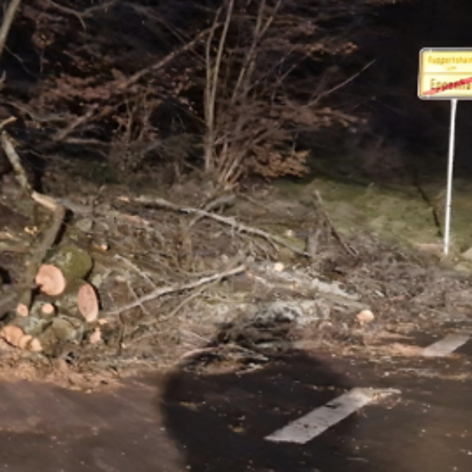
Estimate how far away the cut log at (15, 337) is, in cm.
830.9
